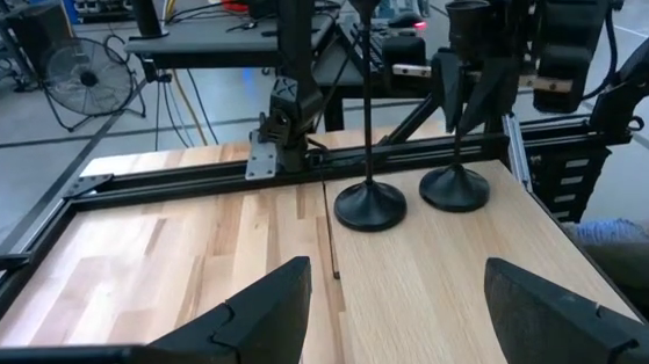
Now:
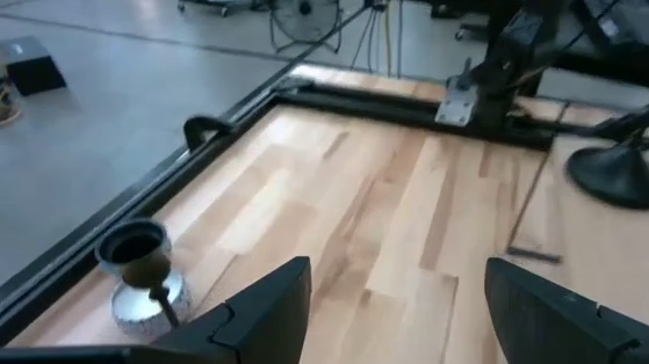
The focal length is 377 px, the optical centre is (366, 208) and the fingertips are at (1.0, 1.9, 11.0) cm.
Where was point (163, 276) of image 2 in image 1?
out of view
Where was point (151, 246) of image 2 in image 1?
out of view
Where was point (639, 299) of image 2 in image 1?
[392, 303]
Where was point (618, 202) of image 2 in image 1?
[371, 229]
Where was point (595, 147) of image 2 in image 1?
[352, 187]
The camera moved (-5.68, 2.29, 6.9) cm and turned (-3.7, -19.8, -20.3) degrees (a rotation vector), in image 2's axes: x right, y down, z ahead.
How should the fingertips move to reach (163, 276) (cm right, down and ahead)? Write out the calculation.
Same point in image 1: out of view, so can't triangulate
Depth by eye ≈ 20.5 cm
Right of the camera ≈ -11.2 cm
Down from the camera ≈ 3.8 cm
Offset = (right, down, depth) - fingertips = (-11.2, 3.8, 20.5) - (1.0, 1.9, 11.0) = (-12.2, 1.9, 9.5) cm
Between the fingers? no
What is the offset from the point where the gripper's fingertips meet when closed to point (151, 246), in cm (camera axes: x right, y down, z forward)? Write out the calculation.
Same point in image 1: out of view, so can't triangulate
Depth by eye ≈ 20.1 cm
Right of the camera ≈ -11.6 cm
Down from the camera ≈ 2.1 cm
Offset = (right, down, depth) - fingertips = (-11.6, 2.1, 20.1) - (1.0, 1.9, 11.0) = (-12.6, 0.2, 9.1) cm
Between the fingers? no
